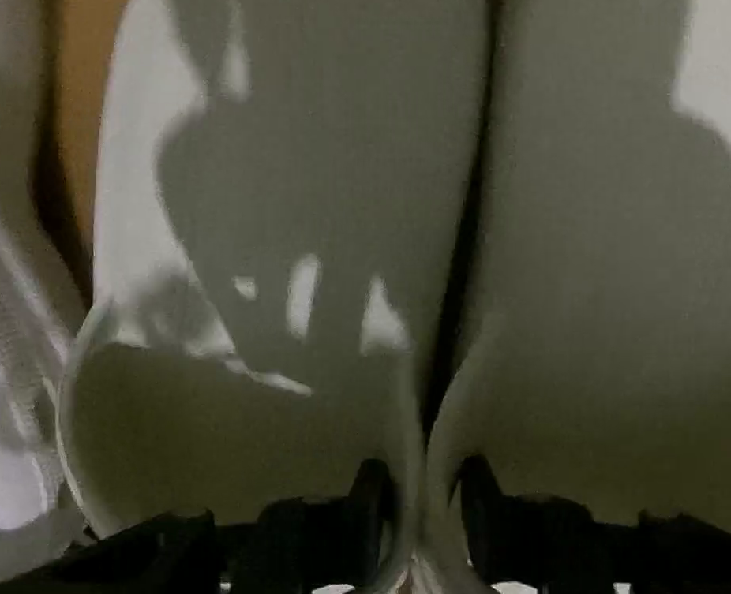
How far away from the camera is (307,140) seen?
0.145 meters

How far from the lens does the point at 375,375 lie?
0.513 ft

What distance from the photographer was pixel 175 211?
155mm

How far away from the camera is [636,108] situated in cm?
12.6

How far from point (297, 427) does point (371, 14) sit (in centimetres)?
11.0

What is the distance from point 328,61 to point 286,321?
0.225 ft

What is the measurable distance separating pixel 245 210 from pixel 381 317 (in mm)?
46

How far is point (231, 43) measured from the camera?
137 millimetres

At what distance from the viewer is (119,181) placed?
152 mm

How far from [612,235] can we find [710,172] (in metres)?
0.031

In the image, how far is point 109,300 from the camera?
161mm

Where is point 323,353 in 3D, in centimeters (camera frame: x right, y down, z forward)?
(-1.1, 1.5, 15.8)

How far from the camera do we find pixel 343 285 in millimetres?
154

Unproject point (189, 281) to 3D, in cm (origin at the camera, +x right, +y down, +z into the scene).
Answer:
(-4.9, -0.5, 16.1)

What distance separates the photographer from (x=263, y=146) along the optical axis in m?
0.147

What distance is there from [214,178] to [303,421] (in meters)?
0.070

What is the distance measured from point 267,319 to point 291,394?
22mm

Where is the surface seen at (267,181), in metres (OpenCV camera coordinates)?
(-0.026, -0.030, 0.150)
